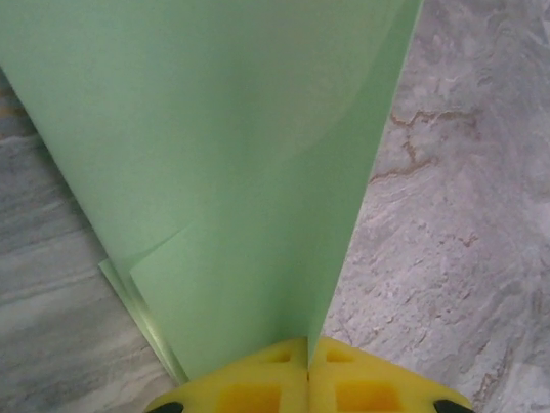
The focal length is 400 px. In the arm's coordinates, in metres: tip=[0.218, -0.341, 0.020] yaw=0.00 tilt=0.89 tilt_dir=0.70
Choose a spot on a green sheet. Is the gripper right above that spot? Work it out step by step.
Green sheet: pixel (206, 100)
Going straight down, the gripper lands at: (288, 354)
Gap right in the image ≈ -0.026 m
Gap up in the image ≈ 0.055 m
Image right, in the arm's axes = (cos(yaw), sin(yaw)) = (cos(0.00), sin(0.00)) = (1.000, 0.000)
Image up, in the arm's axes = (-sin(yaw), cos(yaw)) = (0.000, 1.000)
Move = gap right · image right + gap up · image up = -0.026 · (1.000, 0.000) + 0.055 · (0.000, 1.000) = (-0.026, 0.055) m
New position = tip + move = (0.218, -0.341) + (-0.026, 0.055) = (0.192, -0.286) m
Length of the move = √((-0.026)² + 0.055²) = 0.061 m
Lined up (within 0.02 m)? 0.061 ≥ 0.02, so no
